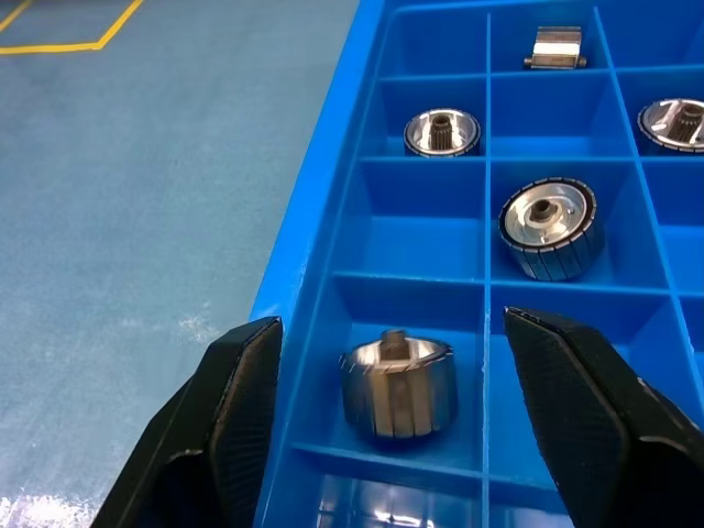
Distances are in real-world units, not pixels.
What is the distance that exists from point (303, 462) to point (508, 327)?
0.069m

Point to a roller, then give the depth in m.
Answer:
(398,385), 0.133 m

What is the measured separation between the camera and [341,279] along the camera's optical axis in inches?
6.03

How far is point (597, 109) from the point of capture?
203 millimetres

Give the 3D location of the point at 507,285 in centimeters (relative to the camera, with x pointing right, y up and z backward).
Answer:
(5.2, -0.6, -14.6)

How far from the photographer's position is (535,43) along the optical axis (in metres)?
0.219

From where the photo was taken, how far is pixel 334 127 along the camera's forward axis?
0.170m

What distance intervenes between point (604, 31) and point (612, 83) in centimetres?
4.6

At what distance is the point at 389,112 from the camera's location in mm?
222

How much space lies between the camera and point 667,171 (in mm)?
166

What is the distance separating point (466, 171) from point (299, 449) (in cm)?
12.7

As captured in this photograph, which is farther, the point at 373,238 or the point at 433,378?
the point at 373,238

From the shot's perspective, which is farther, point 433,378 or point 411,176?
point 411,176

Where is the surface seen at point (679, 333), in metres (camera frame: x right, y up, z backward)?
(0.093, -0.019, -0.123)

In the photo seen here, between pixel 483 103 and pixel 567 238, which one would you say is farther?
pixel 483 103

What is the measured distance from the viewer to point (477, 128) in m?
0.198

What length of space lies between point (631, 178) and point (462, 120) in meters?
0.075

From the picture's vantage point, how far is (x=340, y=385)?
0.159m
